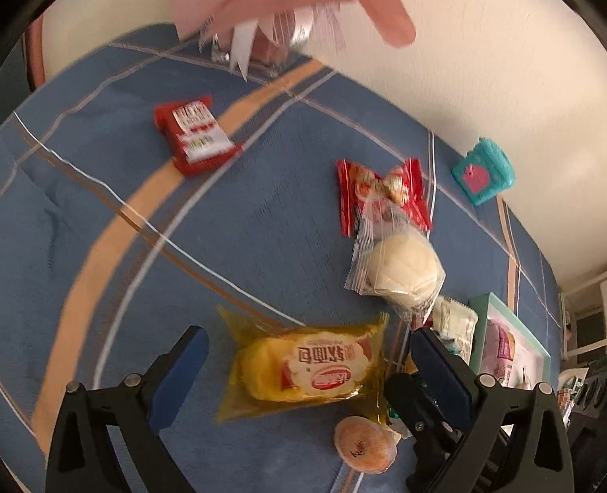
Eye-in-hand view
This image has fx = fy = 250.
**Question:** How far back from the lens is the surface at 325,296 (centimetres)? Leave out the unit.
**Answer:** 17.2

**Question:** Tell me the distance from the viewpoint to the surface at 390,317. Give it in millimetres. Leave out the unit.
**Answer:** 184

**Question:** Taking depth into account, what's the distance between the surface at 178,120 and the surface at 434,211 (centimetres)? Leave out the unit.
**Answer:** 27.8

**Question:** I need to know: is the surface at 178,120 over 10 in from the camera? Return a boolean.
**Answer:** false

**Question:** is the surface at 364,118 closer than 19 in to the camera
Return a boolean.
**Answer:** true

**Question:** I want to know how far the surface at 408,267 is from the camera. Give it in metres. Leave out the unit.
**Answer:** 0.154

